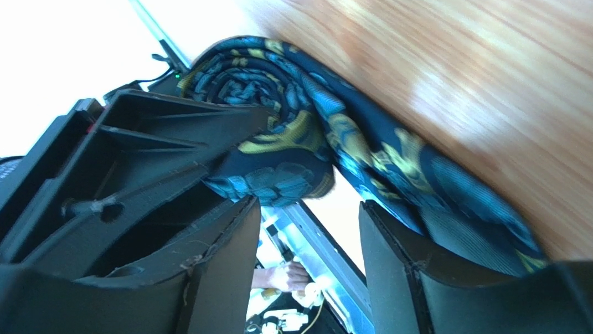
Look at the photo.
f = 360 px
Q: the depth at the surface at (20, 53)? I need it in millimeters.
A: 741
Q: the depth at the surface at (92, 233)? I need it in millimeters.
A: 141
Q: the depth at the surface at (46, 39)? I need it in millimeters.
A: 744
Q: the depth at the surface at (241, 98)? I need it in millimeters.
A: 180
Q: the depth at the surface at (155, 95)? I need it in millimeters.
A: 177
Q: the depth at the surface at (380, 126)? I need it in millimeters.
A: 123
